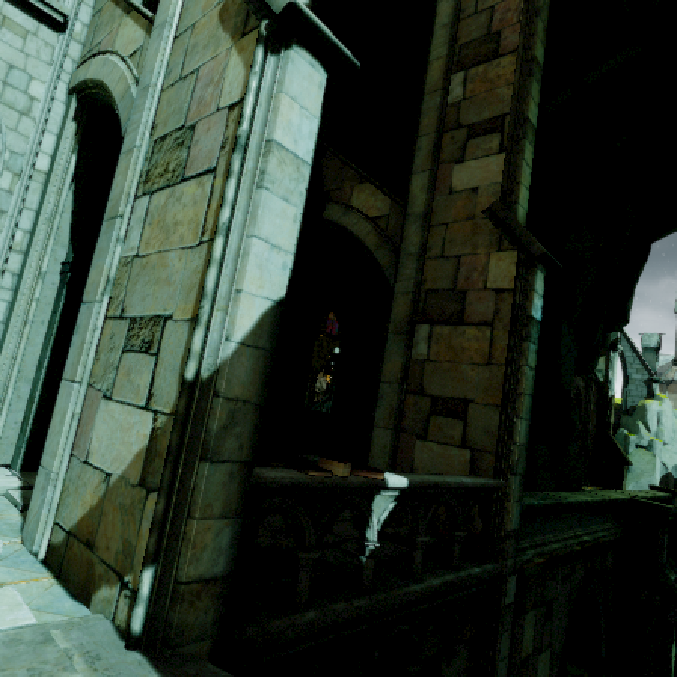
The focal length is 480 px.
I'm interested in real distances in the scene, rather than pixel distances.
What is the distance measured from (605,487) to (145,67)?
101ft

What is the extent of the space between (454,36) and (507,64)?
64.0 inches

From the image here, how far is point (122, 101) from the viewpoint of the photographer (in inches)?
236

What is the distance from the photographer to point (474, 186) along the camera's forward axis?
921 centimetres

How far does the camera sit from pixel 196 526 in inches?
135

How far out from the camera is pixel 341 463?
482 centimetres

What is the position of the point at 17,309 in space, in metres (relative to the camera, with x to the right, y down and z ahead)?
(-5.14, -0.46, 7.34)

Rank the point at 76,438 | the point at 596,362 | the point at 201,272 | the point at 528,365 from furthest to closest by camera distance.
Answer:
1. the point at 596,362
2. the point at 528,365
3. the point at 76,438
4. the point at 201,272

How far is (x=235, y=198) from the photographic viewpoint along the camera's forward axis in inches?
150

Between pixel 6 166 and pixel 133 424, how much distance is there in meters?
6.20

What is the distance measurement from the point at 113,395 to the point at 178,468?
4.33 ft

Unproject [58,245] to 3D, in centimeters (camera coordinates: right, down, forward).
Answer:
(-464, -155, 759)

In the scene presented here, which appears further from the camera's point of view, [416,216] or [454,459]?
[416,216]

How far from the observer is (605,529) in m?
13.3

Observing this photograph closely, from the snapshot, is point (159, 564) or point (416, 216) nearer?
point (159, 564)

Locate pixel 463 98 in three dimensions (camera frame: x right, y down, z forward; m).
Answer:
(2.50, -4.86, 9.79)

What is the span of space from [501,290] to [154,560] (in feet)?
22.7

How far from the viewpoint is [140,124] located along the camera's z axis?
521cm

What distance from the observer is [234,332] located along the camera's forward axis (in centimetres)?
361

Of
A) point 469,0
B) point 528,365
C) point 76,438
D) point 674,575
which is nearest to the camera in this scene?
point 76,438

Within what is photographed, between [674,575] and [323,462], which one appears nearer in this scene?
[323,462]

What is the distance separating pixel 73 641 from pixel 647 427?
135 ft

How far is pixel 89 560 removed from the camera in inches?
157
